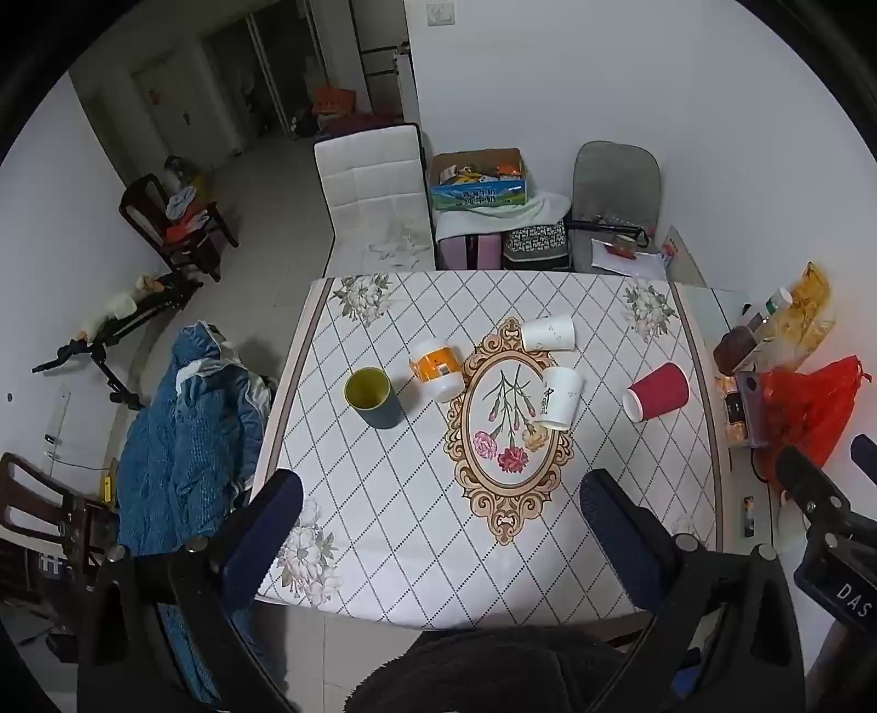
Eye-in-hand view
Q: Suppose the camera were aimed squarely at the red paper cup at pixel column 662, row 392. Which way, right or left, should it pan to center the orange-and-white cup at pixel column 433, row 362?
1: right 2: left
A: 2
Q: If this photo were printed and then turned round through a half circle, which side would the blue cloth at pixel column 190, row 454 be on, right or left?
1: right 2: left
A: 1
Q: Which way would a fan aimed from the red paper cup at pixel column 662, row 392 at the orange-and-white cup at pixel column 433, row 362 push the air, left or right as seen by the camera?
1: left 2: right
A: 1
